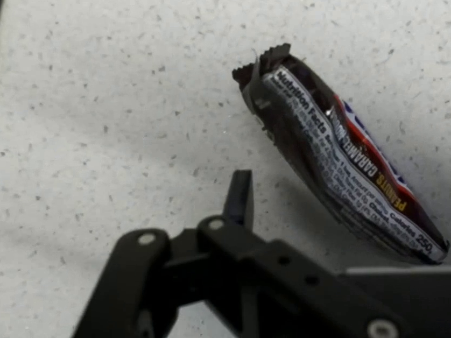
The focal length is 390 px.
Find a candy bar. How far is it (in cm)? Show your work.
Position in the image: (337, 157)
Opposite edges: (308, 188), (372, 139)
Span in the image = sqrt((372 - 308)^2 + (188 - 139)^2) = 81 px
Real span: about 3.7 cm
Depth = focal length * real span / span in the image = 390 * 3.7 / 81 = 17.8 cm
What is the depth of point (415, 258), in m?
0.17
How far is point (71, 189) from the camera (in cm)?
20.0
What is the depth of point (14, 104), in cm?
18.7
